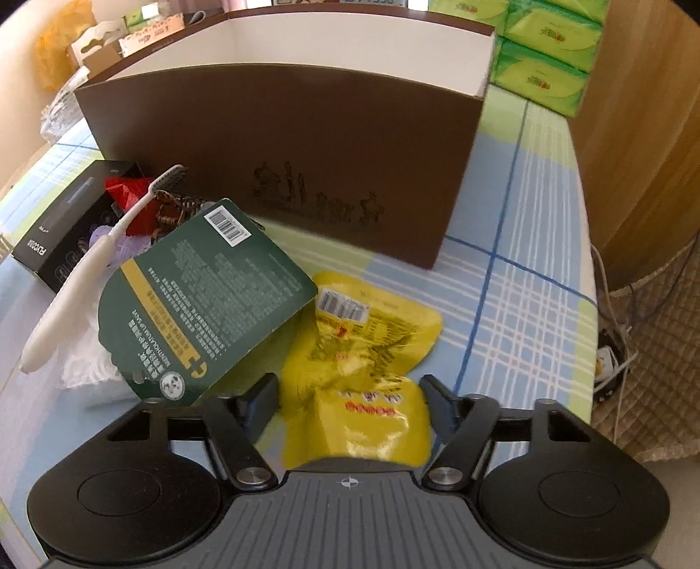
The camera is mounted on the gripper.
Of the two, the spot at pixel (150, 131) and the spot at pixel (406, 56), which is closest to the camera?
spot at pixel (150, 131)

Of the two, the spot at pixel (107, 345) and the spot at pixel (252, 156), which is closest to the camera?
spot at pixel (107, 345)

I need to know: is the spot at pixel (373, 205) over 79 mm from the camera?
yep

